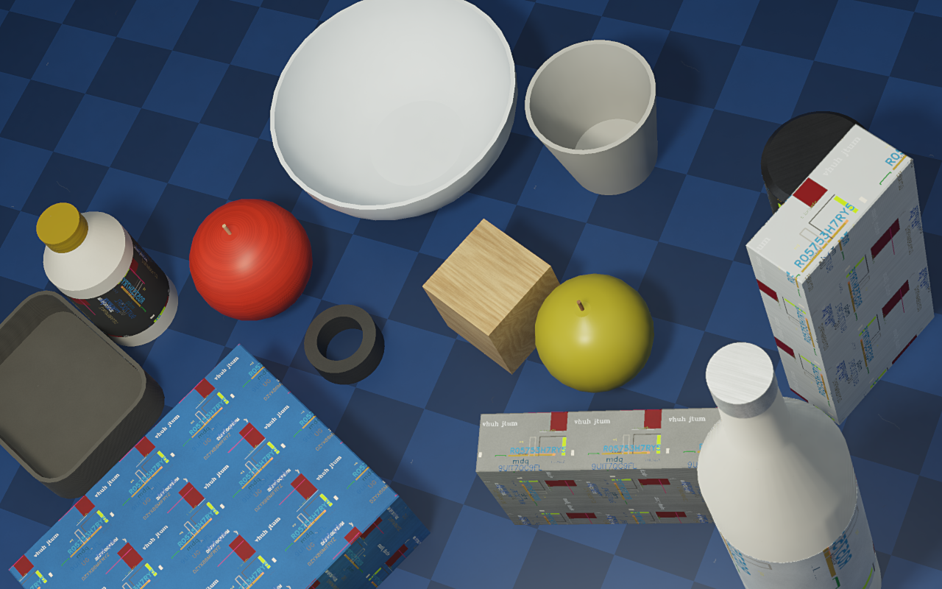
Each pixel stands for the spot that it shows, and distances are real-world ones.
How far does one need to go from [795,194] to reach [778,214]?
0.59 inches

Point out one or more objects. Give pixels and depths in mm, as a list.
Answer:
- box (845, 272): 1018 mm

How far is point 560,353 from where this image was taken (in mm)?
1155

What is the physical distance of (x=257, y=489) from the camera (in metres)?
1.159

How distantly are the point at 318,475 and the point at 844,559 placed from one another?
33.0cm

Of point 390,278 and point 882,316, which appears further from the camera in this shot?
point 390,278

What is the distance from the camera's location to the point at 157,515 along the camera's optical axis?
1170 millimetres

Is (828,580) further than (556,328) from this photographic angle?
No

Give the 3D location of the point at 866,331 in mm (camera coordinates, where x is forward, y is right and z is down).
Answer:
(1090, 226, 21)

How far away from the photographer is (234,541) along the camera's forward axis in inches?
45.16

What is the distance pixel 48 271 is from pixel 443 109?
0.958 ft

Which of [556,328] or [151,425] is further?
[151,425]

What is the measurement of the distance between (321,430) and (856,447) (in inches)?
12.70

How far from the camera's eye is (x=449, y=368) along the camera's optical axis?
123.7cm

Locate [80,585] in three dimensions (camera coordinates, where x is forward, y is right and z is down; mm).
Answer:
(1162, -238, 178)

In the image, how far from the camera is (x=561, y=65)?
1236 millimetres

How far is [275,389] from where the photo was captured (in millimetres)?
1187

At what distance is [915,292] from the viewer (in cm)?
111.4
